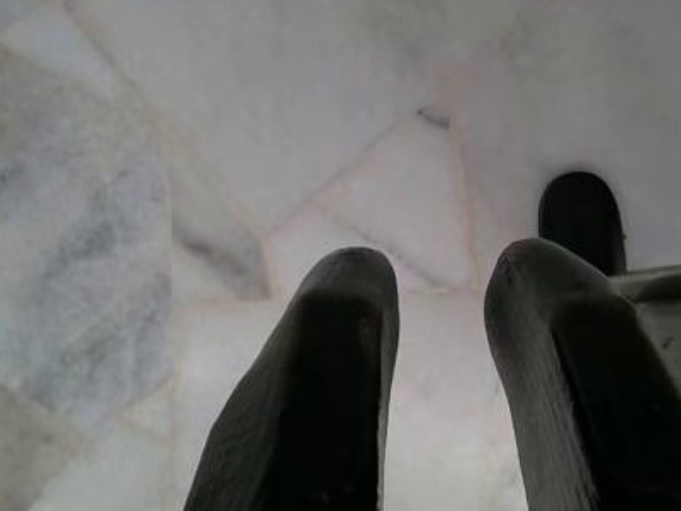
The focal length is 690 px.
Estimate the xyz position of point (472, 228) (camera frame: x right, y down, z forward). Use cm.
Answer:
(12.5, -2.6, 64.5)

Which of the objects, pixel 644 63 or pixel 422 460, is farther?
pixel 422 460

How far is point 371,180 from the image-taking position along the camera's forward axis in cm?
66.2

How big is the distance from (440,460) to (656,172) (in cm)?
34.2

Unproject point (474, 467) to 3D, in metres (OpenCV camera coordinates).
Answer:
(0.131, 0.206, 0.673)

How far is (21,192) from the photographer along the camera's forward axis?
76.6 cm

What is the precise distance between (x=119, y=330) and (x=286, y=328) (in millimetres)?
714

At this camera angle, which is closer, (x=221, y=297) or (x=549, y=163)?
(x=549, y=163)

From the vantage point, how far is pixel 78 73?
0.724 meters

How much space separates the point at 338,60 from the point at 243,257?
216mm

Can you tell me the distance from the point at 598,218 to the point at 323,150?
0.264 m

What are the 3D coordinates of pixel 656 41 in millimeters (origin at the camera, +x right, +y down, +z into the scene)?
(280, -190, 585)

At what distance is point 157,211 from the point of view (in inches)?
28.51

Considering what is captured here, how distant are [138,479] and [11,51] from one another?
1.557 feet

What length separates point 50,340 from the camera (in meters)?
0.782

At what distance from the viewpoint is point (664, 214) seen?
603 mm

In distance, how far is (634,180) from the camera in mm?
604

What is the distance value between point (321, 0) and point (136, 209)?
28.4 centimetres

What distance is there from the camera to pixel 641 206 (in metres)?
0.606

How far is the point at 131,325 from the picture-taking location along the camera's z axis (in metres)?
0.751

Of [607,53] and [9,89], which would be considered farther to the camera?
[9,89]
